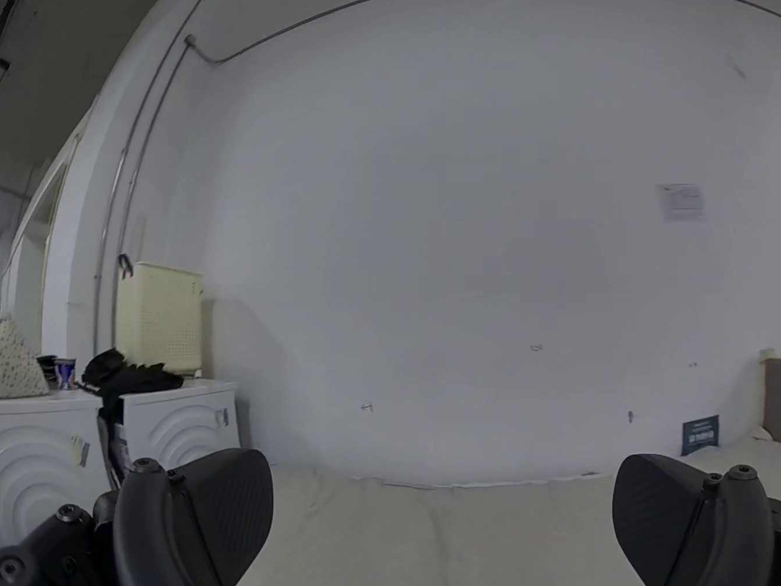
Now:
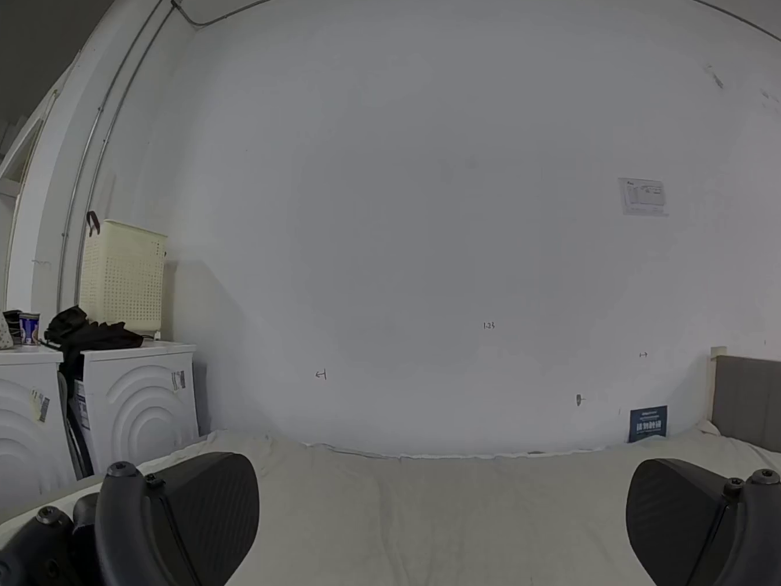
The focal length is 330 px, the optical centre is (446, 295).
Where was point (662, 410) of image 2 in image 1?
[714, 420]
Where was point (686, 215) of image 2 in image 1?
[724, 216]
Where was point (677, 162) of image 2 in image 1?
[708, 162]
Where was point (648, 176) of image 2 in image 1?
[682, 180]
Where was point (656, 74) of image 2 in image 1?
[677, 72]
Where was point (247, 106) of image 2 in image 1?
[271, 141]
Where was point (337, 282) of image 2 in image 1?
[378, 314]
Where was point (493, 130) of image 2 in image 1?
[523, 147]
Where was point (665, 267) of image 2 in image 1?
[708, 273]
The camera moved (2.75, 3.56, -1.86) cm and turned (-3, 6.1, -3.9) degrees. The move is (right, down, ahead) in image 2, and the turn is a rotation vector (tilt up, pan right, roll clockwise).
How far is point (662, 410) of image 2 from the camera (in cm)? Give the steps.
Match in image 1: (714, 420)
Lens distortion: too large to triangulate
Estimated depth ≈ 109.4 cm
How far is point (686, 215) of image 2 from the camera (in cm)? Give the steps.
Match in image 1: (724, 216)
Lens distortion: too large to triangulate
Estimated depth ≈ 115.6 cm
